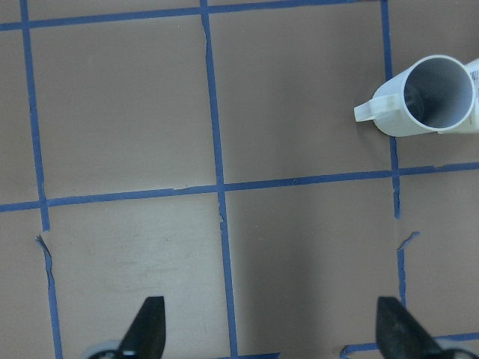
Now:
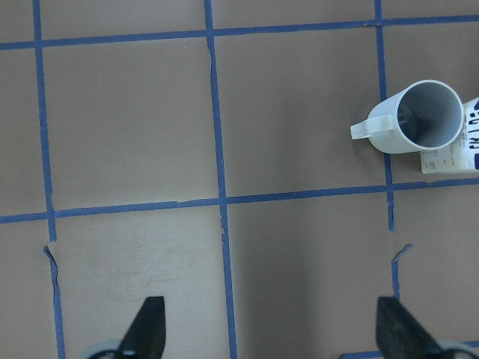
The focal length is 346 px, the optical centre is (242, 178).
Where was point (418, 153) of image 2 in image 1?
[426, 135]
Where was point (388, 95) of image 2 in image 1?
[393, 73]
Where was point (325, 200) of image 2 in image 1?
[328, 186]
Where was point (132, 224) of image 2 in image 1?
[127, 212]
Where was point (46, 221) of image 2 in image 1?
[38, 210]
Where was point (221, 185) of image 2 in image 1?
[218, 172]
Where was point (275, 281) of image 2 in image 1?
[276, 270]
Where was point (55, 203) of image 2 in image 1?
[47, 191]
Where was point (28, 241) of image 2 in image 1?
[21, 231]
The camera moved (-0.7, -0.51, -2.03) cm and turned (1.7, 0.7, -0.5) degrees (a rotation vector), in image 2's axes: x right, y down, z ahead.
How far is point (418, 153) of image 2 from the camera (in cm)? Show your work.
In image 1: (426, 135)
Lens distortion: small
With the camera's turn undone = (426, 135) rotated by (-1.7, -0.7, 0.5) degrees = (420, 147)
Disparity in y = 147 − 153 = -6 px, too small to triangulate
Depth ≈ 50.1 cm
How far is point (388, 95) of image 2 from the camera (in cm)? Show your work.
In image 1: (393, 73)
Lens distortion: small
With the camera's turn undone = (393, 73) rotated by (-1.7, -0.7, 0.5) degrees = (388, 86)
Disparity in y = 86 − 95 = -9 px, too small to triangulate
Depth ≈ 49.8 cm
